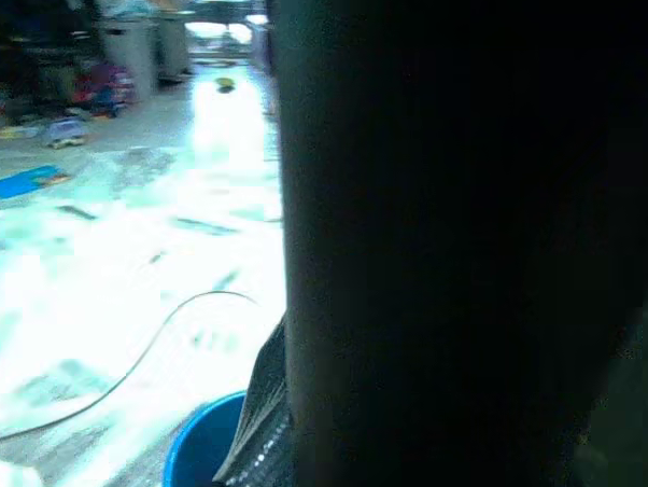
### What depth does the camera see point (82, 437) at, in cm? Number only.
95.9

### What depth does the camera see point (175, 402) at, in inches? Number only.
40.8

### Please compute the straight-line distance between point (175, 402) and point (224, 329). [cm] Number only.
24.7

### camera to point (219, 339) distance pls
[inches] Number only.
47.4

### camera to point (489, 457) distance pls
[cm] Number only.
6.4

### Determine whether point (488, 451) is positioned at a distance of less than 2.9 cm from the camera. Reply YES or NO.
NO

